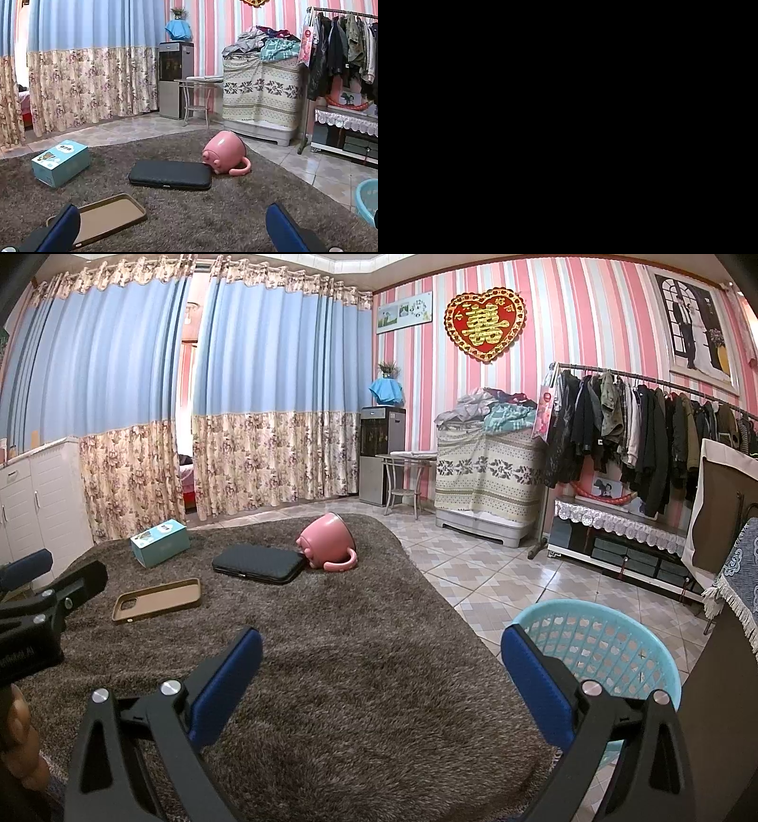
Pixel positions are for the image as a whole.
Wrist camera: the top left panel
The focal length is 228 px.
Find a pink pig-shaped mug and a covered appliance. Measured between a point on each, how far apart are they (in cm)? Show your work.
Pink pig-shaped mug: at (225, 151), depth ≈ 43.9 cm
Covered appliance: at (263, 91), depth ≈ 197.8 cm
Gap in the image plane ≈ 90.3 cm
Depth gap = 197.8 − 43.9 = 153.9 cm
Total distance = √(gap in the image plane² + depth gap²) = √(90.3² + 153.9²) = 178.4 cm
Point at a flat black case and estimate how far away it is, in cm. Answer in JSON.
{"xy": [170, 175], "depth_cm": 42.4}
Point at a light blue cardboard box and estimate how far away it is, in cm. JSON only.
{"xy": [60, 162], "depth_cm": 39.6}
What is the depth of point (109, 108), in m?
2.804
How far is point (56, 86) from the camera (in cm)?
222.7
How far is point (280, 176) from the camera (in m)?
0.422
